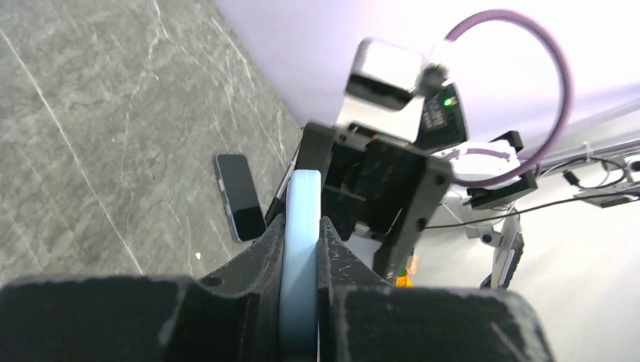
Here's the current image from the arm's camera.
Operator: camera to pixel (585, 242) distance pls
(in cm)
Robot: It's about 109.2 centimetres away.
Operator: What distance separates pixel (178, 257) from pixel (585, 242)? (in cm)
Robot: Best guess: 128.1 centimetres.
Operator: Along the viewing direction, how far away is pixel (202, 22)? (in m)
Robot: The camera is 0.594 metres from pixel (202, 22).
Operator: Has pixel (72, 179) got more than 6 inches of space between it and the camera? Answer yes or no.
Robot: yes
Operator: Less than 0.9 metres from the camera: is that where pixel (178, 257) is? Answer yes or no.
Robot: yes
